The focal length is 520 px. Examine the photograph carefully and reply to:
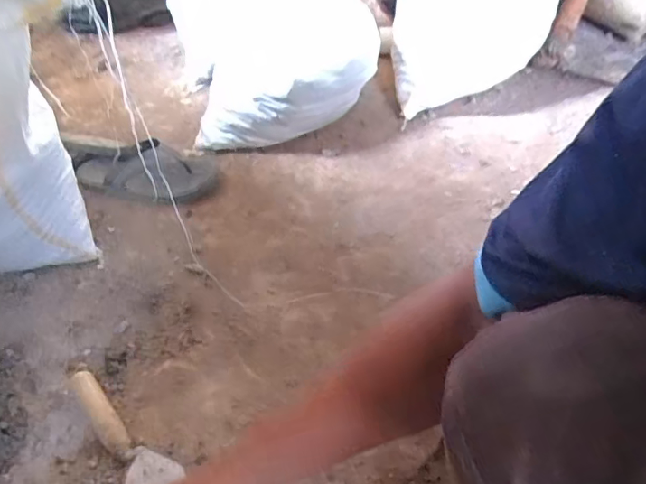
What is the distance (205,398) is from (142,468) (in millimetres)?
120

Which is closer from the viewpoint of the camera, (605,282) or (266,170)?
(605,282)

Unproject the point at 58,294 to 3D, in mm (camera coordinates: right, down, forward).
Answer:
(-406, 81, 769)

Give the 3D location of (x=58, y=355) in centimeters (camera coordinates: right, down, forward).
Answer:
(-36.9, 15.8, 70.2)

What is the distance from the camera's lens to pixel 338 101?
3.005ft

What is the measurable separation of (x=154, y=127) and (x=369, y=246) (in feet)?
1.614

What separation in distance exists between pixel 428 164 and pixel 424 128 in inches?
3.65

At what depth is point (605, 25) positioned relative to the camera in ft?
3.549

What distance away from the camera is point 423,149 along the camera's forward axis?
37.35 inches

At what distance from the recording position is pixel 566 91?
1010mm

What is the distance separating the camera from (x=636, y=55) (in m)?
1.055

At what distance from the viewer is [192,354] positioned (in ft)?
2.313

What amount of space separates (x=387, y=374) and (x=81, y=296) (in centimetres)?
55.2

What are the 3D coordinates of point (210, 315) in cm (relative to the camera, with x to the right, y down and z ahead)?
(-16.5, 10.7, 75.4)

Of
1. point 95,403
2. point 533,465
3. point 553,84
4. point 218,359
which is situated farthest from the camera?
point 553,84

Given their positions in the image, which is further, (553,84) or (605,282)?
(553,84)

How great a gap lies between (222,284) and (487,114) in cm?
59.0

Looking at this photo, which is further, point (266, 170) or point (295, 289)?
point (266, 170)

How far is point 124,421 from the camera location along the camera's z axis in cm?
64.9

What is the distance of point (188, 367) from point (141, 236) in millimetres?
252

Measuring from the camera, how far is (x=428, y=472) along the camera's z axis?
1.984 ft

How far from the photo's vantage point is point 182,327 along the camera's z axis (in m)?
0.735

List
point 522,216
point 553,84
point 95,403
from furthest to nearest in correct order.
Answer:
point 553,84, point 95,403, point 522,216
